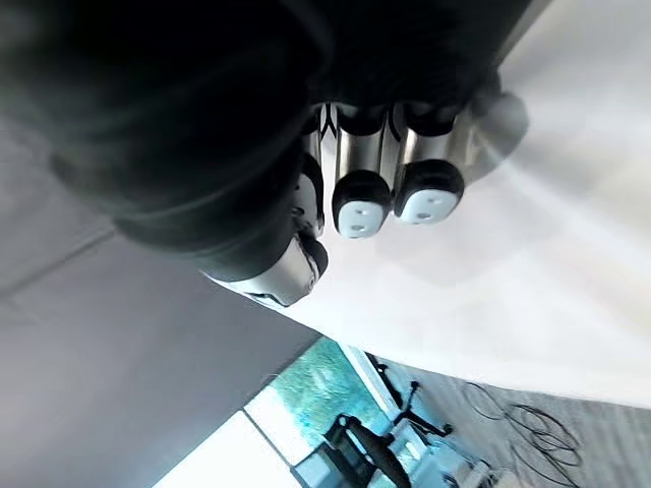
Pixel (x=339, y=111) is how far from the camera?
about 3.8 in
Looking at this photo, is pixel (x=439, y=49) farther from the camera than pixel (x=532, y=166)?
no
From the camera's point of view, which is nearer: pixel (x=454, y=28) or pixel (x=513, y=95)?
pixel (x=454, y=28)
